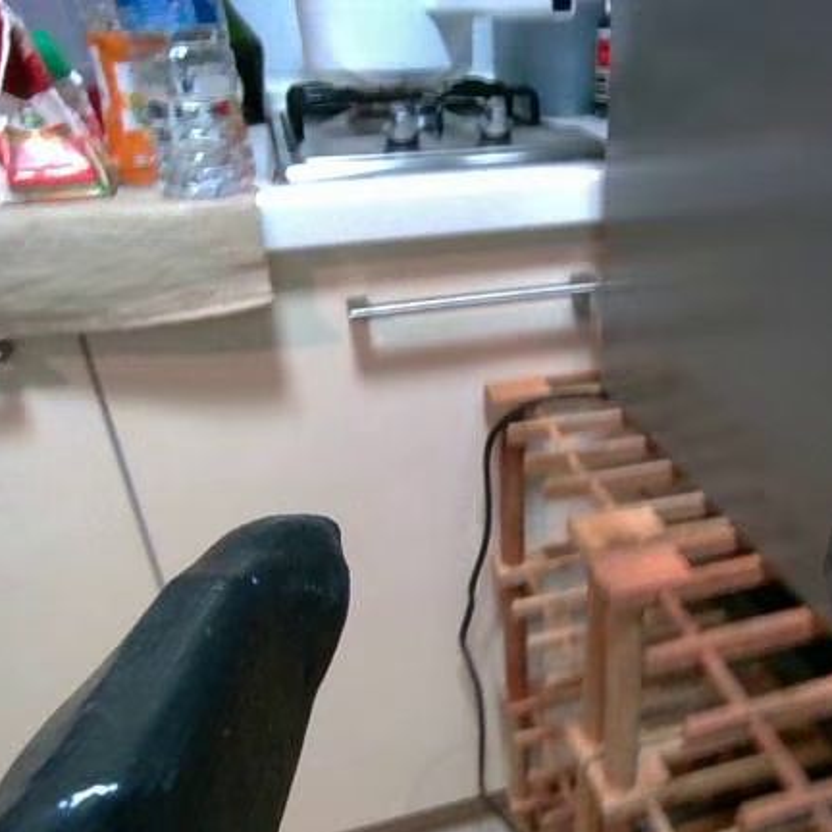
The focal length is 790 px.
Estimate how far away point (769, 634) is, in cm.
40.6
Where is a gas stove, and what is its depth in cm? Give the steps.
Location: (336, 133)
Endpoints: (274, 135), (539, 114)
Apparent size = √((539 - 274)² + (135 - 114)²) = 266 px
Real size ≈ 25.2 cm
Depth = focal length × real size / apparent size = 790 × 25.2 / 266 = 74.8 cm
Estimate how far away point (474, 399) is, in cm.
67.1
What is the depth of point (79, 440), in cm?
58.6
